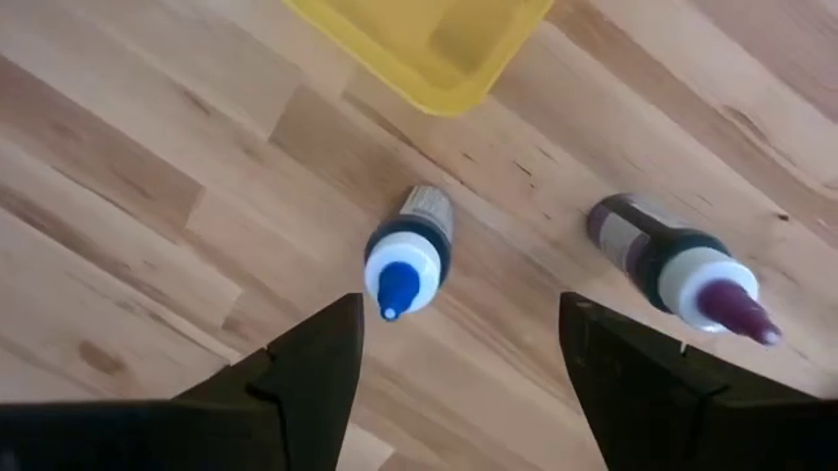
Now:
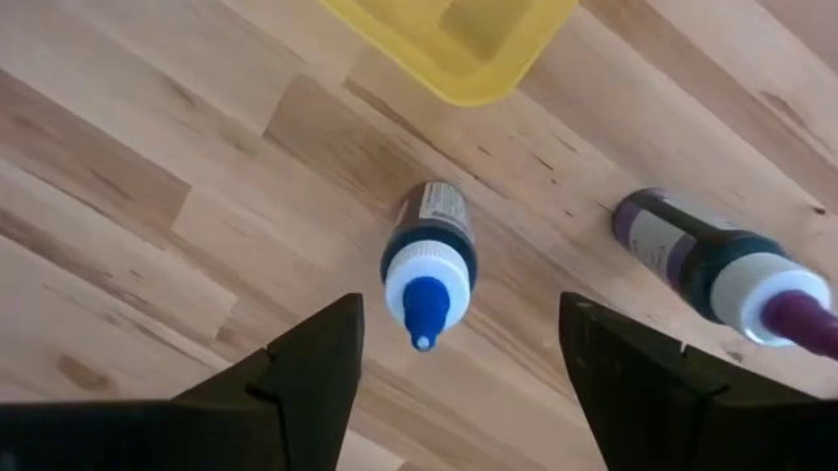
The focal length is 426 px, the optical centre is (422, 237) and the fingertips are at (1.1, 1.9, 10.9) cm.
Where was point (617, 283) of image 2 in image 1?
[595, 283]
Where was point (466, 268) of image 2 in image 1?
[438, 258]
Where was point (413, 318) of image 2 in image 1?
[384, 296]
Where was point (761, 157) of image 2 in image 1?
[726, 167]
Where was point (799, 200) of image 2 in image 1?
[763, 208]
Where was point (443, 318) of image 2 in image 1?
[411, 298]
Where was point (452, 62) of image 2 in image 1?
[439, 76]
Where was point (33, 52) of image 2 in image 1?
[50, 55]
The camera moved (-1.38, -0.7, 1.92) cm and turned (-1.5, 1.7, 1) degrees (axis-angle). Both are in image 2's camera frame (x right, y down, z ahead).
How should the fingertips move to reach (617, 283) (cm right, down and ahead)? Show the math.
In image 1: (595, 283)
Lens distortion: small
With the camera's turn undone = (595, 283) rotated by (1.5, -1.7, -1) degrees = (581, 268)
Parallax in x = 581 − 617 = -36 px
Pixels from centre = 581 − 422 = 159 px
Depth = (focal length × move right − pixels from centre × move ahead) / parallax = (426 × (-1.38) − 159 × 1.92) / (-36) = (-587.88 − 305.28) / (-36) = -893.16 / (-36) = 24.8 cm
Right of the camera = (x − centre x) × depth / focal length = (617 − 422) × 24.8 / 426 = 11.4 cm
Down from the camera = (y − centre y) × depth / focal length = (283 − 237) × 24.8 / 426 = 2.7 cm
Offset = (right, down, depth) − fingertips = (11.4, 2.7, 24.8) − (1.1, 1.9, 10.9) = (10.3, 0.8, 13.9) cm
Between the fingers? no
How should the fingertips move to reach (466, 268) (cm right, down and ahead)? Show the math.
In image 1: (438, 258)
Lens distortion: small
With the camera's turn undone = (438, 258) rotated by (1.5, -1.7, -1) degrees = (426, 247)
Parallax in x = 426 − 466 = -40 px
Pixels from centre = 426 − 422 = 4 px
Depth = (focal length × move right − pixels from centre × move ahead) / parallax = (426 × (-1.38) − 4 × 1.92) / (-40) = (-587.88 − 7.68) / (-40) = -595.56 / (-40) = 14.9 cm
Right of the camera = (x − centre x) × depth / focal length = (466 − 422) × 14.9 / 426 = 1.5 cm
Down from the camera = (y − centre y) × depth / focal length = (268 − 237) × 14.9 / 426 = 1.1 cm
Offset = (right, down, depth) − fingertips = (1.5, 1.1, 14.9) − (1.1, 1.9, 10.9) = (0.4, -0.8, 4.0) cm
Between the fingers? no
